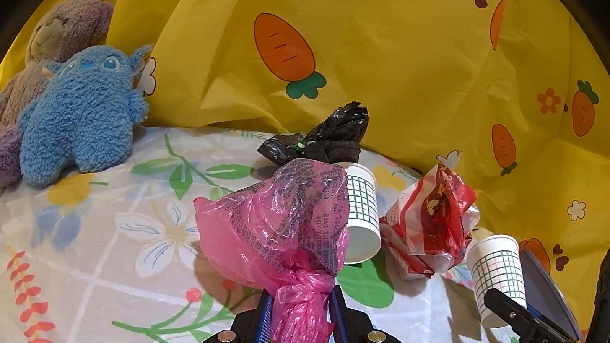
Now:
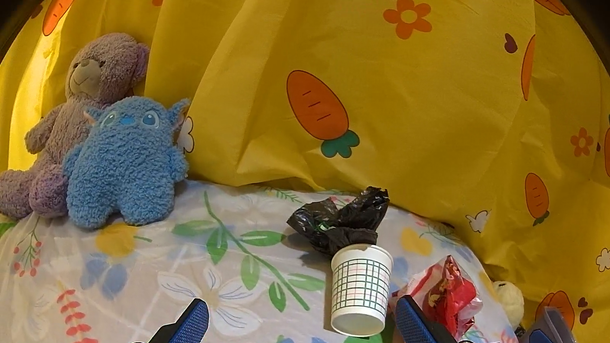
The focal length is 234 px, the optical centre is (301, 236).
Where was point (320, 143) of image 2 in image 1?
[285, 85]
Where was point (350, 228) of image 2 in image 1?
[331, 141]
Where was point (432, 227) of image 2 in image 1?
[403, 169]
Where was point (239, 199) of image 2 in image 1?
[203, 139]
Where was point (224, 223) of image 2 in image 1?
[188, 159]
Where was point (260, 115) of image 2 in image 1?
[226, 53]
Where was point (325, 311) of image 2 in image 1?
hidden
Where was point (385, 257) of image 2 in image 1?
[369, 177]
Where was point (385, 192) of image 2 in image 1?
[364, 109]
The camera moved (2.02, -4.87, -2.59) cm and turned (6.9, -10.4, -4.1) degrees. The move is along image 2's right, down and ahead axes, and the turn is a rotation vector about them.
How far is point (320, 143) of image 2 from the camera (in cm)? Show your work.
Same point in image 1: (285, 85)
Lens distortion: too large to triangulate
Estimated depth ≈ 37.7 cm
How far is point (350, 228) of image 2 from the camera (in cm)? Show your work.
Same point in image 1: (331, 141)
Lens distortion: too large to triangulate
Estimated depth ≈ 22.3 cm
